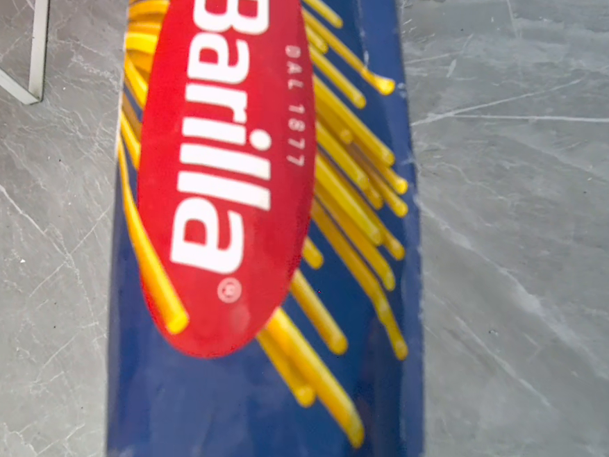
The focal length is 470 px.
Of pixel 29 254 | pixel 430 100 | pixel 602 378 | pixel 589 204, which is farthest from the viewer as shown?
pixel 29 254

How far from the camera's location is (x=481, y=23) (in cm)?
28.8

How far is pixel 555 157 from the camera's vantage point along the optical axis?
0.835 feet

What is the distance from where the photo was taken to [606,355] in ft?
0.726

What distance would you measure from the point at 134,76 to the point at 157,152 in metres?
0.017

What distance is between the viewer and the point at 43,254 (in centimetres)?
29.9

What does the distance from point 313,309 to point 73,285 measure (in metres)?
0.272

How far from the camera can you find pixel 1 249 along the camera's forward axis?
1.008ft

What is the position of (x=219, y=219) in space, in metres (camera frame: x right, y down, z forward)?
(-0.012, -0.001, 0.065)

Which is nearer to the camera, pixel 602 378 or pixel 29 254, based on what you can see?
pixel 602 378

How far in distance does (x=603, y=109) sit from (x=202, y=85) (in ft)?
0.831

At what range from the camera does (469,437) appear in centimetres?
22.0

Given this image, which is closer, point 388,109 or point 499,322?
point 388,109

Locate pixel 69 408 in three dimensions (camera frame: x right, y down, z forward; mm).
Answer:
(-139, 99, 262)

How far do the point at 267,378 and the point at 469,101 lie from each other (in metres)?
0.251

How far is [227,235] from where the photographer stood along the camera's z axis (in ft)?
0.208

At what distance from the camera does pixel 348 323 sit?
6.2 centimetres

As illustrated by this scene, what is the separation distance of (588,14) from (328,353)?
11.52 inches

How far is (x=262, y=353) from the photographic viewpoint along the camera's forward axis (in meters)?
0.058

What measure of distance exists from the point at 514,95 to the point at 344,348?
0.818 feet

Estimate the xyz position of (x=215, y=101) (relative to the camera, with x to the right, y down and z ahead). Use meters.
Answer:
(-0.014, -0.018, 0.072)

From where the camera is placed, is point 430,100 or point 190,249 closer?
point 190,249

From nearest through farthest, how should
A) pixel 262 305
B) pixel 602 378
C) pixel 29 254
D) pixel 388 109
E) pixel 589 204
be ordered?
pixel 262 305
pixel 388 109
pixel 602 378
pixel 589 204
pixel 29 254
